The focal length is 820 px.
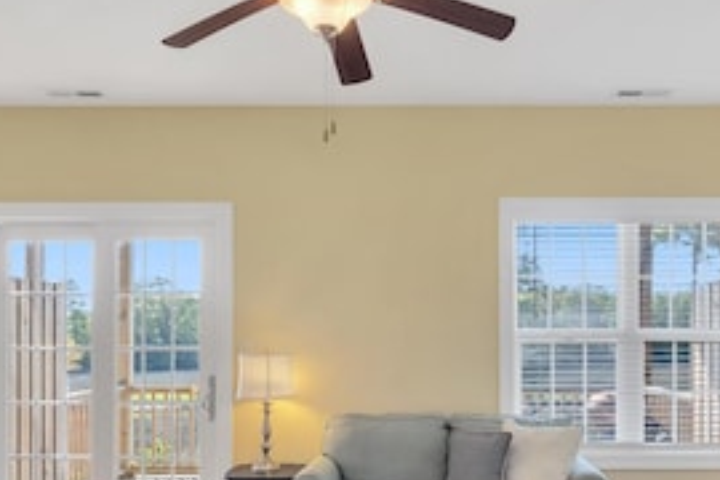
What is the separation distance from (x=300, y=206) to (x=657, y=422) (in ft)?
8.24

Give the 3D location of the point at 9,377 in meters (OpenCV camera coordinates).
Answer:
(-2.10, 0.84, 5.03)

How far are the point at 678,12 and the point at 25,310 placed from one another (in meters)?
3.97

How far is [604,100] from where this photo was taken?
4778 mm

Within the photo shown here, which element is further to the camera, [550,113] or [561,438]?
[550,113]

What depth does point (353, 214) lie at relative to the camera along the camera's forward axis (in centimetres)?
495

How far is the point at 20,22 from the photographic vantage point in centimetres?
371

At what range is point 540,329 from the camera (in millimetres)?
4889

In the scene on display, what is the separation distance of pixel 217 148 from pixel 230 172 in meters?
0.16

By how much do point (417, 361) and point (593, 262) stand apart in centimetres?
122

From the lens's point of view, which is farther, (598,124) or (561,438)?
(598,124)

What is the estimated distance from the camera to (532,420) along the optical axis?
4482 millimetres

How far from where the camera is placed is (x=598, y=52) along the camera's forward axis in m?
3.95

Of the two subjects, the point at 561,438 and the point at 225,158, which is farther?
the point at 225,158

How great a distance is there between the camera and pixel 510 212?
4887 mm

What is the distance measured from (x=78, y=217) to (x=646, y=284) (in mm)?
3435

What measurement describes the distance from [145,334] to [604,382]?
2.79 m

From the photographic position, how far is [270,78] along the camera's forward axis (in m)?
4.47

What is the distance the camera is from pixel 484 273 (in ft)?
16.0

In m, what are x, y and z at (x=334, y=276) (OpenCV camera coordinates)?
(-0.14, 0.23, 4.92)

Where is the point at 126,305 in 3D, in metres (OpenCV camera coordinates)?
(-1.39, 0.41, 5.04)
